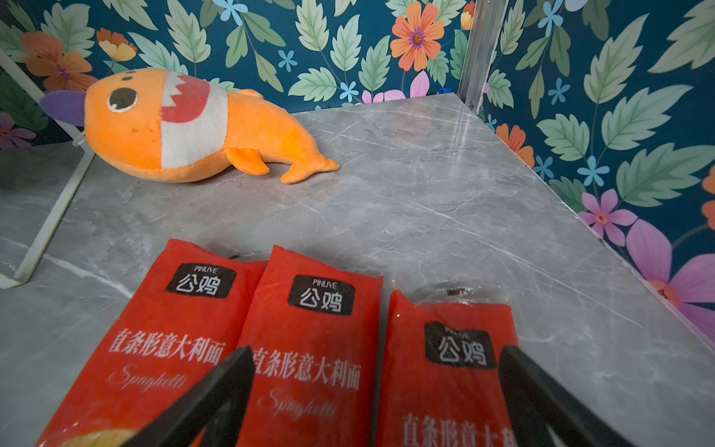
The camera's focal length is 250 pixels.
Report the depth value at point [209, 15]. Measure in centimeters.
Around 32.8 cm
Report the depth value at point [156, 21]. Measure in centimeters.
Around 32.2 cm
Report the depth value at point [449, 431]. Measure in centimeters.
Around 11.8 cm
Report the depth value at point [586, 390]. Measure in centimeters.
Around 15.2 cm
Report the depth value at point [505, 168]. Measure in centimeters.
Around 29.4 cm
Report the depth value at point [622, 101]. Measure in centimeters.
Around 25.0 cm
